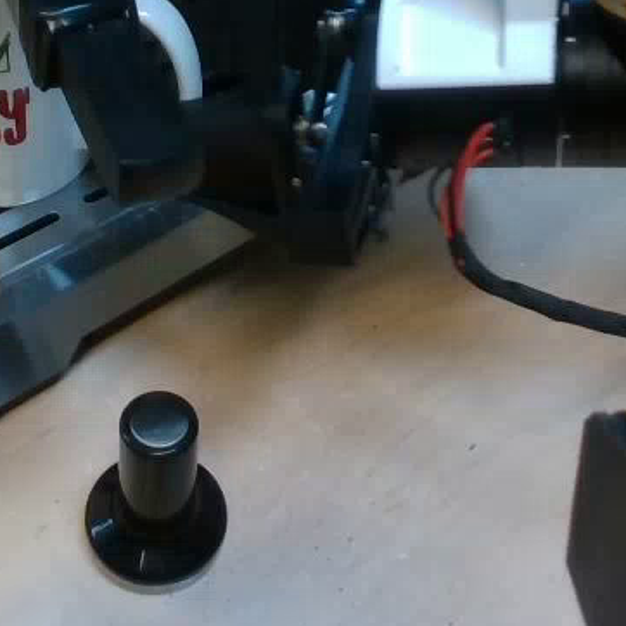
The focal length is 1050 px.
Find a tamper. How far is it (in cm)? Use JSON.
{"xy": [158, 493], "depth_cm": 33.6}
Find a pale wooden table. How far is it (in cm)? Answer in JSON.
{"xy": [407, 398], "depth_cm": 41.9}
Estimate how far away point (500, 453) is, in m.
0.406
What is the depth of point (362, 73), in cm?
31.6
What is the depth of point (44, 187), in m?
0.393
